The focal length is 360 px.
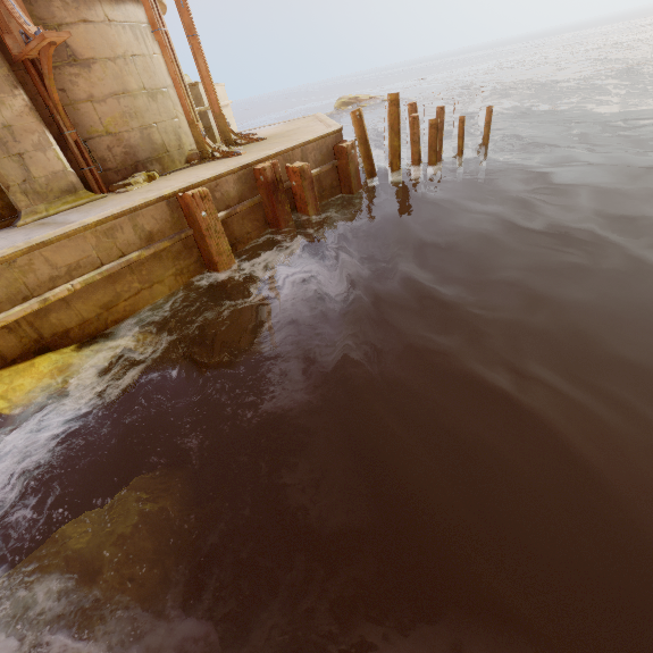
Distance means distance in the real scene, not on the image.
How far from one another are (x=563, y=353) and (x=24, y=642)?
232 inches

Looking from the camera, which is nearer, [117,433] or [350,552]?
[350,552]

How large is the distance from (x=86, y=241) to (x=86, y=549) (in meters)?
4.12

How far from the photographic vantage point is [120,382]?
5750 mm

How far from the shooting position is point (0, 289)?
15.8 feet

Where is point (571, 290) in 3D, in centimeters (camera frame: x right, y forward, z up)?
(390, 567, 59)

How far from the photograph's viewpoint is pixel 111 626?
2.77 m

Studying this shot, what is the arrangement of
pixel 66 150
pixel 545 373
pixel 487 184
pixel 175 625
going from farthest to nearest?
1. pixel 487 184
2. pixel 66 150
3. pixel 545 373
4. pixel 175 625

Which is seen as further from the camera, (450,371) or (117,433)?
(117,433)

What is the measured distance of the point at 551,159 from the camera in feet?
37.0

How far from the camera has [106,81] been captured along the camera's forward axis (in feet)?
23.3

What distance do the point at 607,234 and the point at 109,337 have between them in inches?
360

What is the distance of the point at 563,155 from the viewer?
37.4 ft

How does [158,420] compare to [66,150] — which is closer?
[158,420]

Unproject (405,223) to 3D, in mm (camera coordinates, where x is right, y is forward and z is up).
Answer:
(2088, 9378, 2720)

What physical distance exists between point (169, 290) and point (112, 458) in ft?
9.55

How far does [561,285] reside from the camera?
19.1 feet

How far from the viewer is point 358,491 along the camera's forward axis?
3.75m

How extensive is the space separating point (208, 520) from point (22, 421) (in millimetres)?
2980

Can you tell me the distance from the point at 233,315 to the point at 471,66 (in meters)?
83.3

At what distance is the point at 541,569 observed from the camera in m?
2.89

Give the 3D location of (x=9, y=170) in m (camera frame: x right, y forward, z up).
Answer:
(-5.35, 6.19, 2.64)

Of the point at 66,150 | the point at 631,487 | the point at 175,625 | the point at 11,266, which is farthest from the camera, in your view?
the point at 66,150
